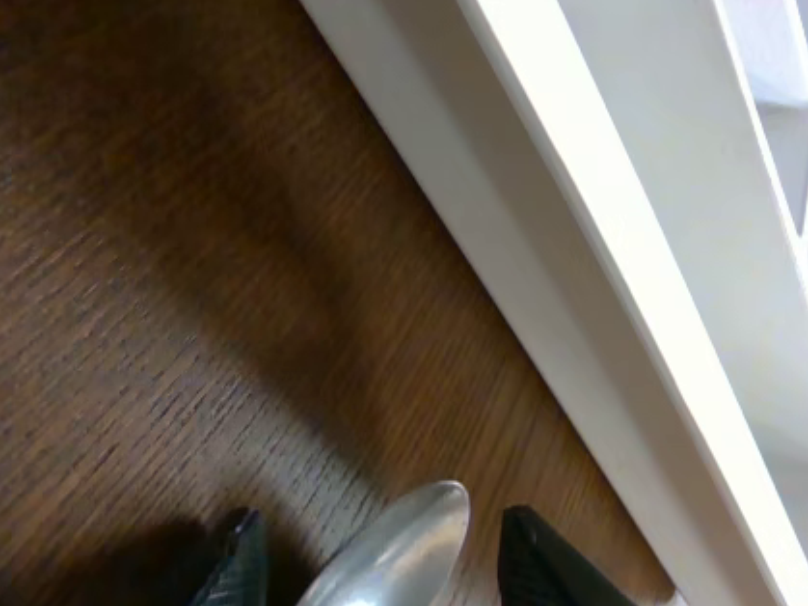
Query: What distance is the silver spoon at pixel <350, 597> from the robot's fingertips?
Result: 9 mm
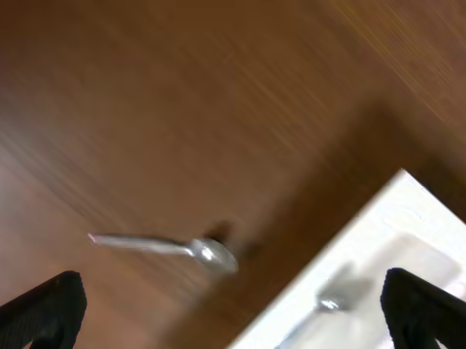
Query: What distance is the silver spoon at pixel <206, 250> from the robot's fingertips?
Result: 197 mm
